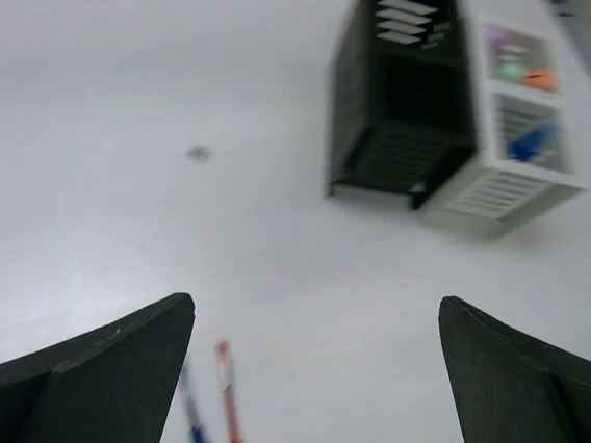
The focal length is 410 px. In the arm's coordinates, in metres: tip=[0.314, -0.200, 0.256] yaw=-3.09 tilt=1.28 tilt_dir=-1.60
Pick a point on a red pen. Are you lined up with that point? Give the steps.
Red pen: at (231, 438)
Going straight down, the gripper lands at: (249, 372)
Gap right in the picture: about -0.011 m
Gap up in the picture: about -0.055 m
Picture right, in the arm's axes = (cos(yaw), sin(yaw)) = (cos(-3.09), sin(-3.09)) = (-0.999, -0.052)
Picture up, in the arm's axes = (-sin(yaw), cos(yaw)) = (0.052, -0.999)
Move = gap right * picture right + gap up * picture up = -0.011 * (-0.999, -0.052) + (-0.055) * (0.052, -0.999) = (0.008, 0.056) m
Goal = tip + move = (0.314, -0.200) + (0.008, 0.056) = (0.322, -0.144) m
Length of the move = sqrt(0.008^2 + 0.056^2) = 0.057 m
Lined up (within 0.02 m)? 0.057 >= 0.02, so no
